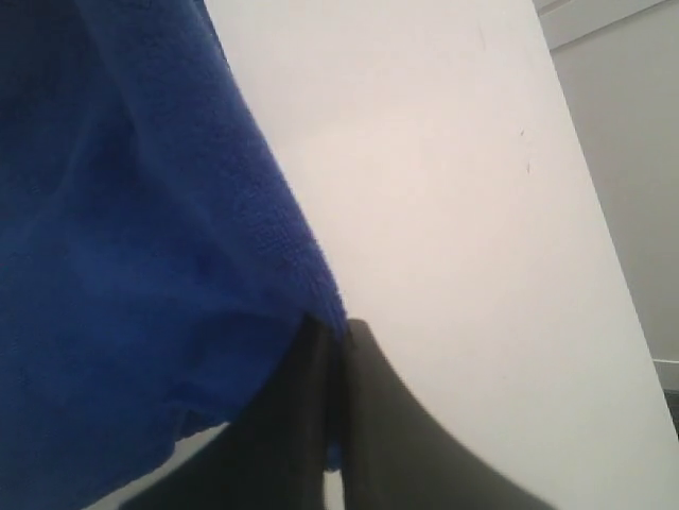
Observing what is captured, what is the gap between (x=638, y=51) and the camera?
616mm

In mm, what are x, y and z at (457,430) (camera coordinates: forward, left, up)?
(291, -66, -110)

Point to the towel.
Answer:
(118, 265)

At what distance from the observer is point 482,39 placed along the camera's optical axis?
36.2 centimetres

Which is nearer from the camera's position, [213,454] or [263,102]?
[213,454]

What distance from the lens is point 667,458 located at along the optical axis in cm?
39.7

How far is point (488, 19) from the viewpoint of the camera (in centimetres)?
37.1

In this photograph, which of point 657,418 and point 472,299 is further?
point 657,418

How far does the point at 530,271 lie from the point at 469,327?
71 mm

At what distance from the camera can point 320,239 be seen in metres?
0.26

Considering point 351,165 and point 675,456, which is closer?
point 351,165

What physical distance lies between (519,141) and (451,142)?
66 millimetres

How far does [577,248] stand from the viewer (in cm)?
38.0

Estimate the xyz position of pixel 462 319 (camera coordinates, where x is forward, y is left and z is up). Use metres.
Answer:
(0.307, -0.073, -0.052)

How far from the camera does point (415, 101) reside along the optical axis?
1.043ft

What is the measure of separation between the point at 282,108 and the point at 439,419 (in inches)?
7.29

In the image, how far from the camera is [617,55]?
64.0 cm

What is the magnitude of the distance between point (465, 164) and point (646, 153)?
441 mm
